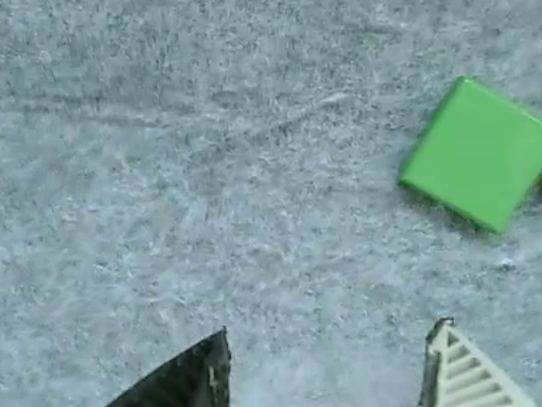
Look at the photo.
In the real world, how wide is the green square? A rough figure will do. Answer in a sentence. Side to side, the width of the green square is about 4 cm.
